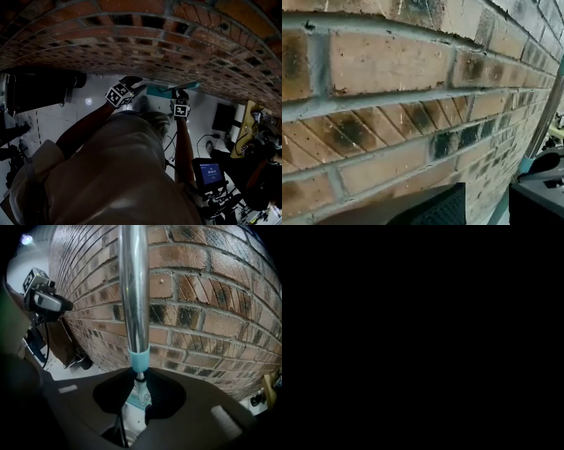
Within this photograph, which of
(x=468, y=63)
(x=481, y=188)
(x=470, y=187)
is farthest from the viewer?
(x=481, y=188)

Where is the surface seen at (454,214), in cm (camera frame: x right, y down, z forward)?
(1.5, 6.5, 8.0)

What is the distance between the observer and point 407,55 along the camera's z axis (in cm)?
13.8

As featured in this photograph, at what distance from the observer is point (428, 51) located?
14.6 cm

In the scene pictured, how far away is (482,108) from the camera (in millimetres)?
245

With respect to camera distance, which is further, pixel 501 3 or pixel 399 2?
pixel 501 3

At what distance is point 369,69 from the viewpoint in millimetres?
129

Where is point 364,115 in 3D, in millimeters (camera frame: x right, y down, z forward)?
(-55, 3, 145)

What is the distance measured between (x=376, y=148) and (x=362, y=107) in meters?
0.050

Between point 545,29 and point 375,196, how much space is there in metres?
0.472

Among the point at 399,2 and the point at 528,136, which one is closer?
the point at 399,2

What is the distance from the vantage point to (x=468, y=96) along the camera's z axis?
0.210m

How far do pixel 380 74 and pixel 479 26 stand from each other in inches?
5.00

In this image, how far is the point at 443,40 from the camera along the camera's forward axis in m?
0.147

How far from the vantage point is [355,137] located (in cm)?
14.9

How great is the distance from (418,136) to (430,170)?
83mm

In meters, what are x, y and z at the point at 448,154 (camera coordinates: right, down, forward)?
(0.042, 0.073, 0.250)

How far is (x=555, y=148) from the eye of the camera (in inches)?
8.04

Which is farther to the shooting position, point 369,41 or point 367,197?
point 367,197

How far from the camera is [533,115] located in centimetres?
49.5

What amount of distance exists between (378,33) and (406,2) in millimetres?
34

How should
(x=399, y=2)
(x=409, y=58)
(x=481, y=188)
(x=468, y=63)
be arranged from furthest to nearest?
1. (x=481, y=188)
2. (x=468, y=63)
3. (x=409, y=58)
4. (x=399, y=2)

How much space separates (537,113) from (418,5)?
2.184ft
